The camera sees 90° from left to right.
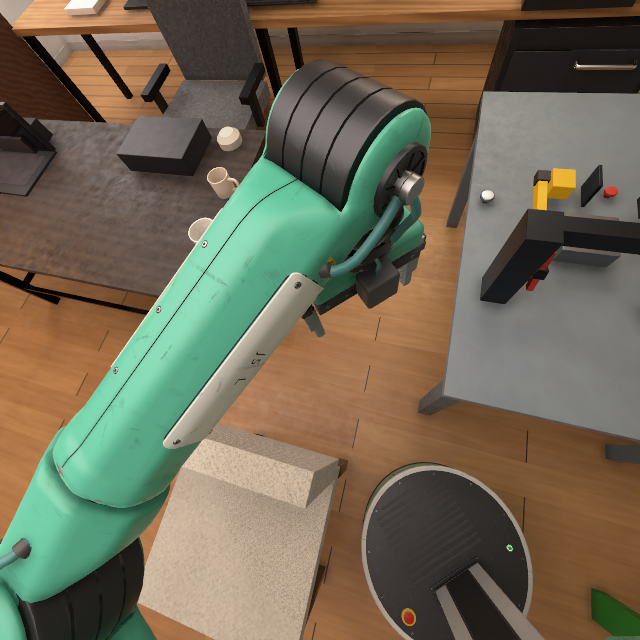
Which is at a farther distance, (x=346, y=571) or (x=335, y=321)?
(x=335, y=321)

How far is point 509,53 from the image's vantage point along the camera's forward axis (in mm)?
1477

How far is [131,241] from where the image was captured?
124.2cm

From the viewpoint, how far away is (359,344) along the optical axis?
171.4 cm

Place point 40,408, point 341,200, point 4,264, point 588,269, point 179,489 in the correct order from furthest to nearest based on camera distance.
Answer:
point 40,408
point 4,264
point 179,489
point 588,269
point 341,200

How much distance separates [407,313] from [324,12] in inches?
61.39

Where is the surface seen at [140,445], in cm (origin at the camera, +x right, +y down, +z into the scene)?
(-10.2, 7.1, 17.9)

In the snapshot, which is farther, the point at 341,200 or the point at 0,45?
the point at 0,45

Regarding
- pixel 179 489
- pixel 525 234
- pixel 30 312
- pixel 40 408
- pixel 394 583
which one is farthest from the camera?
pixel 30 312

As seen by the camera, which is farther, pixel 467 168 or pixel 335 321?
pixel 335 321

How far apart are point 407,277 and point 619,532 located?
168.7cm

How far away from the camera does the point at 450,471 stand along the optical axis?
120.3cm

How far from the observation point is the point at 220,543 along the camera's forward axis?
3.095 ft

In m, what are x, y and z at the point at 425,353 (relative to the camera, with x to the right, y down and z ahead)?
(0.548, 0.174, 1.641)

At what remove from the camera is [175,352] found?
16.6 cm

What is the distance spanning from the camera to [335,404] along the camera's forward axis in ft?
5.32

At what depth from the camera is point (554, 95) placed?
1.17 m

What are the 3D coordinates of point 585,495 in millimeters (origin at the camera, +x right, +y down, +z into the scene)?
(1117, 738, 1328)

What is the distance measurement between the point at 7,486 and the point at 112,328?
98.9 cm

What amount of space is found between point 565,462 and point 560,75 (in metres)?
1.78

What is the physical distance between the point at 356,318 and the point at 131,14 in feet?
7.27

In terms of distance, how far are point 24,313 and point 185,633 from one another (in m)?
2.16

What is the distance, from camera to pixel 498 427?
4.818 ft
